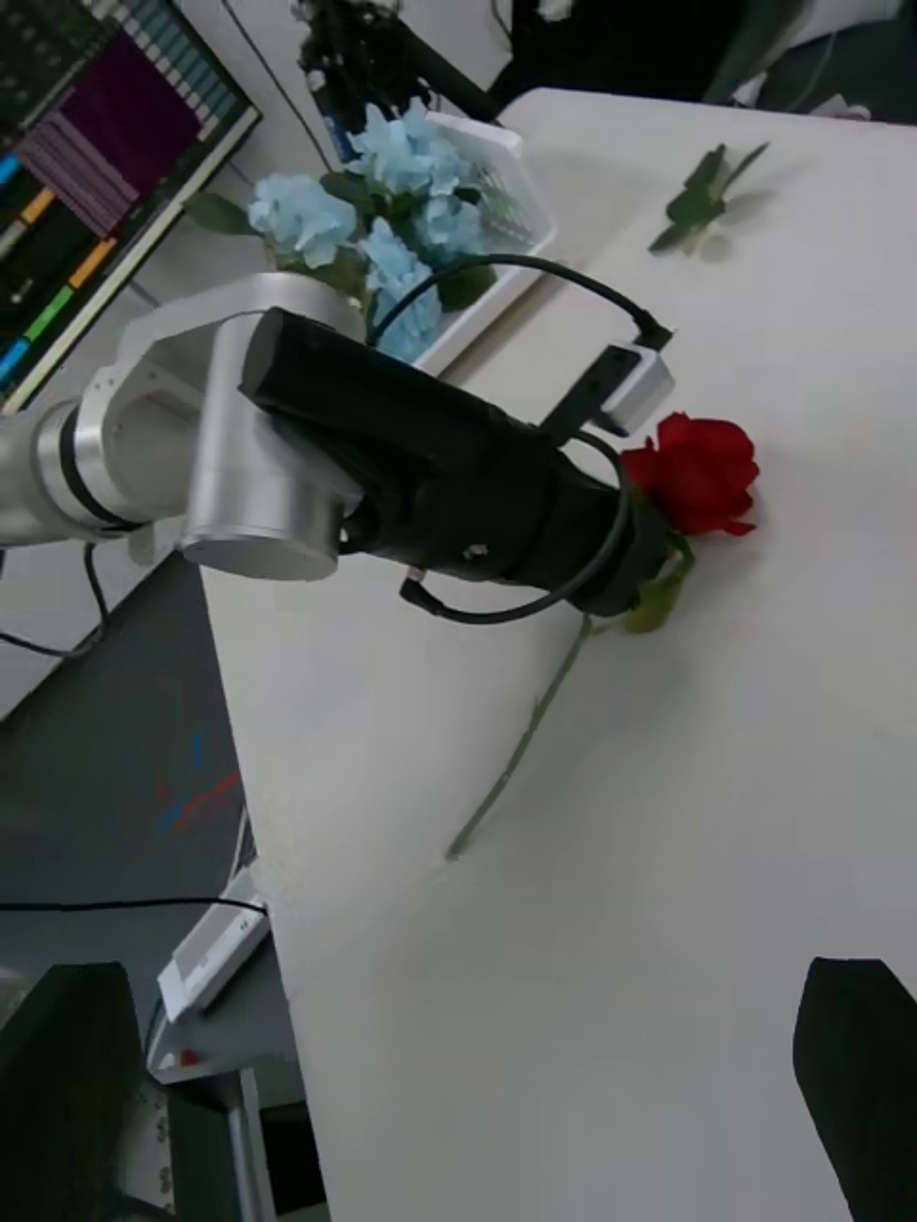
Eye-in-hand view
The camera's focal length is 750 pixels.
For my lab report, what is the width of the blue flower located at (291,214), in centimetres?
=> 9.7
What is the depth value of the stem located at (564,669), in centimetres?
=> 48.6
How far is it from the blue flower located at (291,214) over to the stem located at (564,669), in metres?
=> 0.557
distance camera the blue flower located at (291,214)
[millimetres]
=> 745
